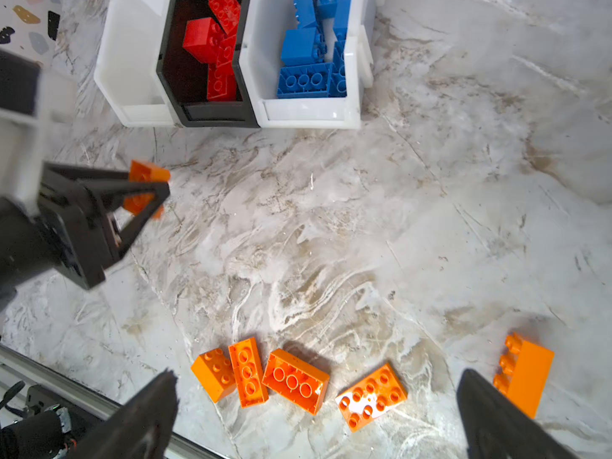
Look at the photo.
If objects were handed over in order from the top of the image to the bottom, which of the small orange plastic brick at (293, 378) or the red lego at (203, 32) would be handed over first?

The red lego

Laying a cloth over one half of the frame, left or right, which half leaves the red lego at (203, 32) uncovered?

Right

